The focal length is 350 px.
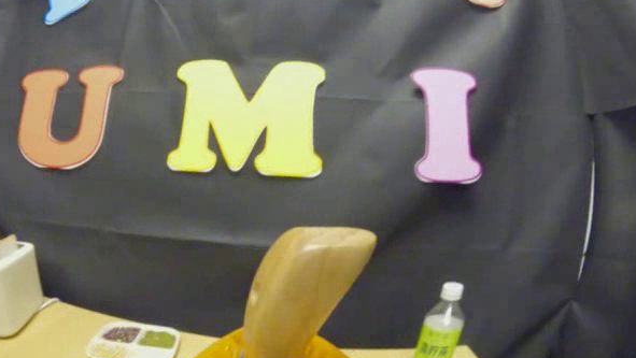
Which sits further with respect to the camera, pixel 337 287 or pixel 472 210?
pixel 472 210

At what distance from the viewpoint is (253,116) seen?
818 mm

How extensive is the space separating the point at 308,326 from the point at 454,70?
920mm

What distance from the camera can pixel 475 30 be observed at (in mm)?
860

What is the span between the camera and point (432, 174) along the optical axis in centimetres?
81.3

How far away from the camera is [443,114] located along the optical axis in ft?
2.720

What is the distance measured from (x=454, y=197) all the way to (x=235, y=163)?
54.0 centimetres

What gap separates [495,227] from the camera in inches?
31.67

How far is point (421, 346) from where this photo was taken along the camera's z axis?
18.47 inches

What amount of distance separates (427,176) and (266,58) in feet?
1.723

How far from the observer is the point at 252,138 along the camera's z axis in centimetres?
81.4

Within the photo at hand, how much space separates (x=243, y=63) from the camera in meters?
0.839

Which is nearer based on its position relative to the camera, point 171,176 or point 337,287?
point 337,287

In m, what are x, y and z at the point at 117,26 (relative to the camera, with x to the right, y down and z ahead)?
(-0.549, -0.513, 0.785)

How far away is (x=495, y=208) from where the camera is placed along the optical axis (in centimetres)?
80.8

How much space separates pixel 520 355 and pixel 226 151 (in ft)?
3.438

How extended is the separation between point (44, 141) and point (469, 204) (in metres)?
1.143

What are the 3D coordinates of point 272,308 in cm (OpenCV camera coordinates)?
(-1.2, 4.2, 9.4)

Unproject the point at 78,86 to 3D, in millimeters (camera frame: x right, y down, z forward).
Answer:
(-654, -308, 769)

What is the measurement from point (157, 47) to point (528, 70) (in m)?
1.058
